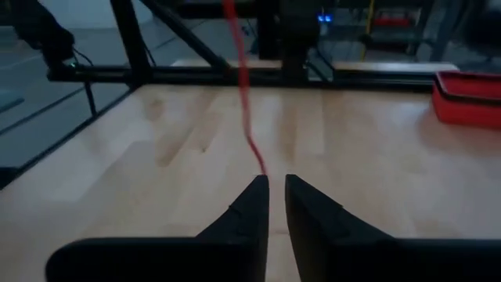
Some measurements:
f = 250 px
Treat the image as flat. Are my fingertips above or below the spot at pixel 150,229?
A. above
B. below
A. above
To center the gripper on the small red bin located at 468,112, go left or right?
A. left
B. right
B. right
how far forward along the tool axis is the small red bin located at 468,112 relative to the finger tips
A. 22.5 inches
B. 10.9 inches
B. 10.9 inches
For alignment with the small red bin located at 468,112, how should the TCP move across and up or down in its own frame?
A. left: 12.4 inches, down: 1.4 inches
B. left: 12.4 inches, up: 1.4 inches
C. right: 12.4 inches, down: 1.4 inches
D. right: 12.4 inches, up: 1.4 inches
C. right: 12.4 inches, down: 1.4 inches
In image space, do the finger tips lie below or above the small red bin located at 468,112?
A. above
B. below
B. below
